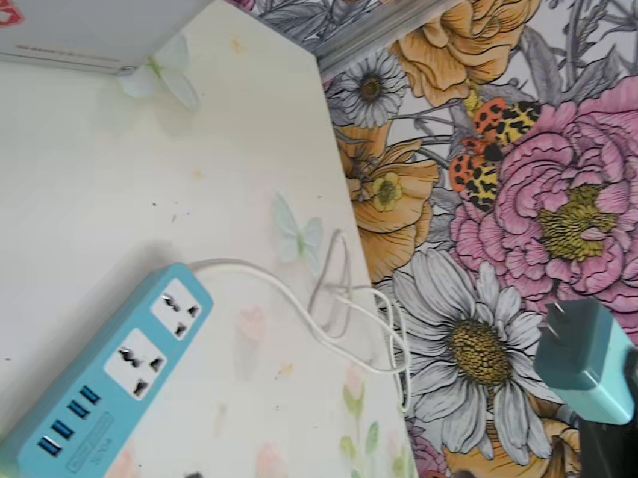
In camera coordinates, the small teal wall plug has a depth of seven inches.
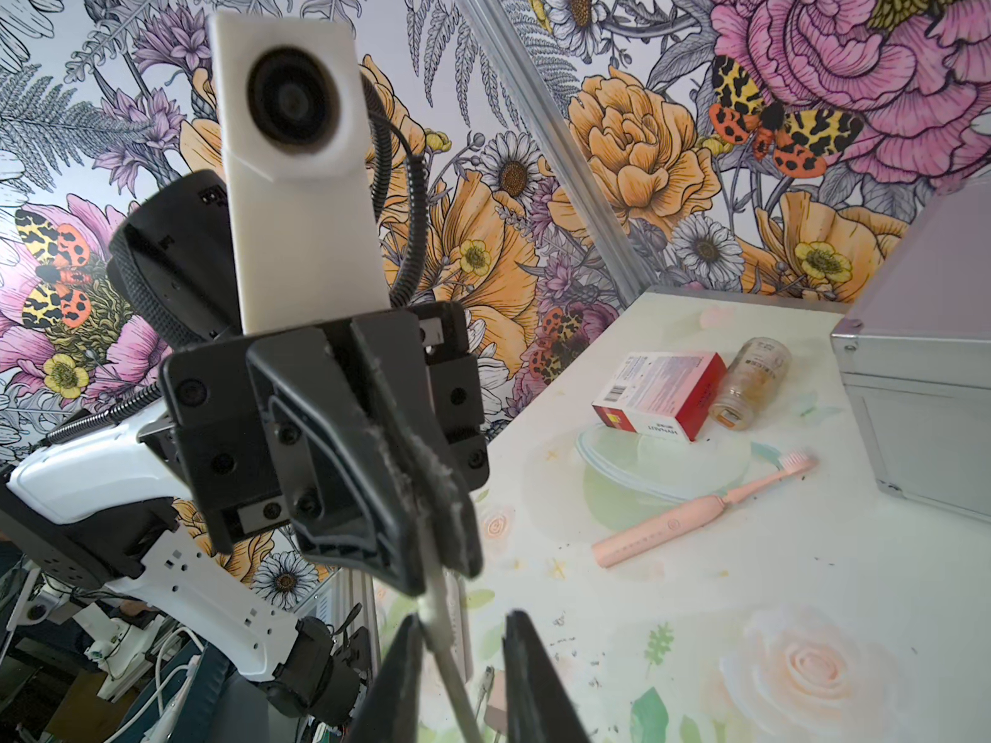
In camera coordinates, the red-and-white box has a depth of twenty-one inches.
